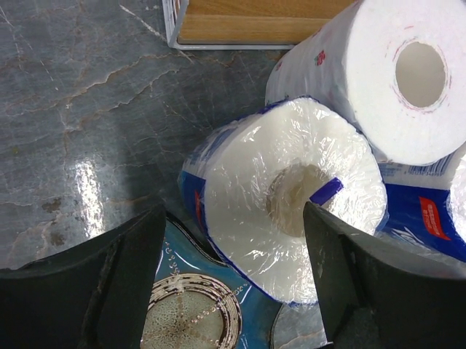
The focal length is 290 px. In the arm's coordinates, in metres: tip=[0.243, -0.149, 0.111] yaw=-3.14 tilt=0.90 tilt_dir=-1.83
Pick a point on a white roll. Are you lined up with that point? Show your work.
White roll: at (250, 179)
Spot straight below the gripper: (233, 211)
Gap right in the picture ≈ 0.005 m
Gap up in the picture ≈ 0.017 m
Picture right, in the arm's axes = (cos(yaw), sin(yaw)) = (cos(-3.14), sin(-3.14)) = (-1.000, -0.002)
Picture up, in the arm's axes = (-sin(yaw), cos(yaw)) = (0.002, -1.000)
Move = gap right × picture right + gap up × picture up = 0.005 × (-1.000, -0.002) + 0.017 × (0.002, -1.000) = (-0.005, -0.017) m
New position = tip + move = (0.243, -0.149) + (-0.005, -0.017) = (0.238, -0.166) m
Length of the move = √((-0.005)² + (-0.017)²) = 0.018 m
Lined up (within 0.02 m)? 0.018 < 0.02, so yes
